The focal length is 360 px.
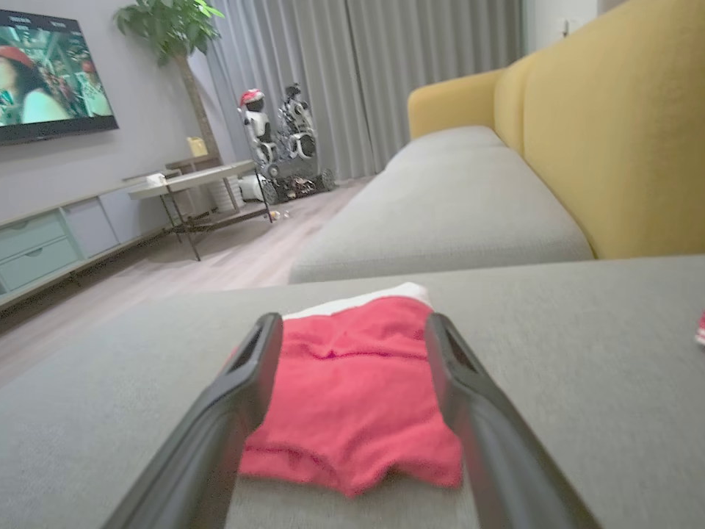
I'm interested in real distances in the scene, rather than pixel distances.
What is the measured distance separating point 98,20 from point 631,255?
356.0 cm

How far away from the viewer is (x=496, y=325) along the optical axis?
12.26 inches

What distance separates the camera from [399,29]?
10.879 ft

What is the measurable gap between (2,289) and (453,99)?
2.869 meters

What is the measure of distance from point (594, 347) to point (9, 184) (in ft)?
9.121

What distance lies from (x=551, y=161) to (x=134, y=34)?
341.8cm

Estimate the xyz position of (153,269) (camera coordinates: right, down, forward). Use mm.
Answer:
(-1223, 30, 2207)

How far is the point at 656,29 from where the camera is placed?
449 mm

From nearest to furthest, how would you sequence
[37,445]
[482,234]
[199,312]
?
[37,445] → [199,312] → [482,234]

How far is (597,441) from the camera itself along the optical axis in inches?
7.63

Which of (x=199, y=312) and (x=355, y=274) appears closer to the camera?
(x=199, y=312)

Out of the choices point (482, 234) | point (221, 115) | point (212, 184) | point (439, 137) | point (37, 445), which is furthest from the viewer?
point (221, 115)

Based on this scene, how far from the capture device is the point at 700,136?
0.429 meters

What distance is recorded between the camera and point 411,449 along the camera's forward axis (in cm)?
19.0

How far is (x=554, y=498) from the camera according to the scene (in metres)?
0.051

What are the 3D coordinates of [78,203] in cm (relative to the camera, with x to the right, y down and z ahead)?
(-157.4, -35.4, 207.2)

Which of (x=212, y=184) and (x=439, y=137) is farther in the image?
(x=212, y=184)

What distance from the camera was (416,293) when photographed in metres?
0.297

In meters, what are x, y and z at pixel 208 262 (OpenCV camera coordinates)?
(-0.827, -0.009, 2.087)

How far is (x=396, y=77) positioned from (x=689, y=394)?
3.724 meters

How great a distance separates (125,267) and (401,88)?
9.156 ft

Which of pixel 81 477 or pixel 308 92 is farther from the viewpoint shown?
pixel 308 92

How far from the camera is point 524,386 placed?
0.240m
